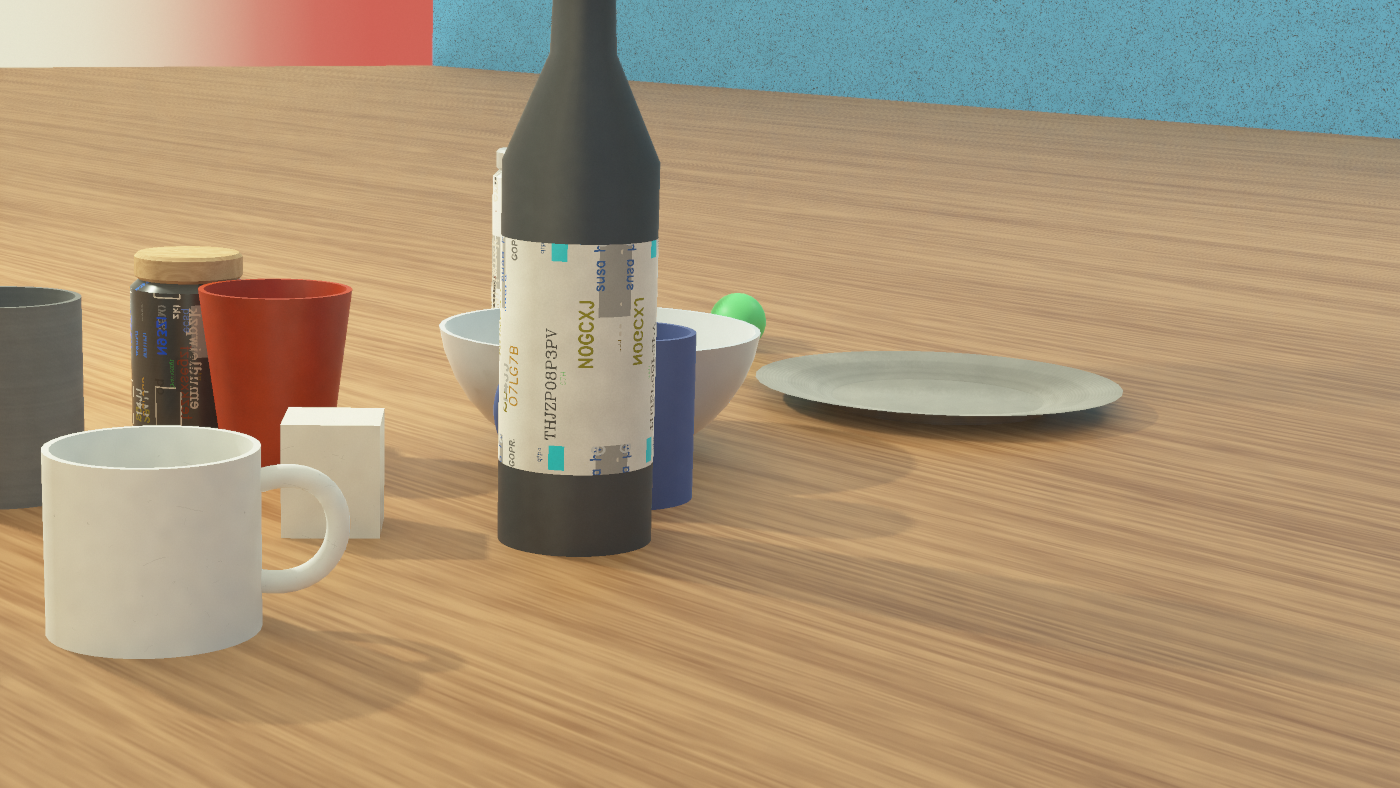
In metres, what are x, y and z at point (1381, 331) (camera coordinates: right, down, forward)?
(0.574, -0.053, 1.864)

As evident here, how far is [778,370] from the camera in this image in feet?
4.944

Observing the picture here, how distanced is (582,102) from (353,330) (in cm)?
72.0

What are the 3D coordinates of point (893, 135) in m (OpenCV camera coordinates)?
(0.368, -0.492, 4.211)

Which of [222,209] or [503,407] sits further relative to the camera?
[222,209]

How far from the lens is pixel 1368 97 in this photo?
4.609 metres

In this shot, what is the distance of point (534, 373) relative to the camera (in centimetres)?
104.6

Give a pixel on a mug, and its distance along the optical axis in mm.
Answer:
[167, 539], 875 mm

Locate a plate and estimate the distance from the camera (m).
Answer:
(939, 386), 1.520 m

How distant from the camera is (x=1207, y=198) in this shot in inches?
120.71

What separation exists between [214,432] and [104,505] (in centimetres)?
8.5

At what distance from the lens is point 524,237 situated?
3.407ft

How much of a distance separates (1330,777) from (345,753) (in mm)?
350

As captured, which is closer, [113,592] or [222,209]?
[113,592]

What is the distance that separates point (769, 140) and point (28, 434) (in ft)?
9.628

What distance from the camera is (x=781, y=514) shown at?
1.155m

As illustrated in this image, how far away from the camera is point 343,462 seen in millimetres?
1073

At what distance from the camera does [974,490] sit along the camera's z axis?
1.223 meters

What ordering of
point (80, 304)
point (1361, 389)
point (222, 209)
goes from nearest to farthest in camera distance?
point (80, 304), point (1361, 389), point (222, 209)
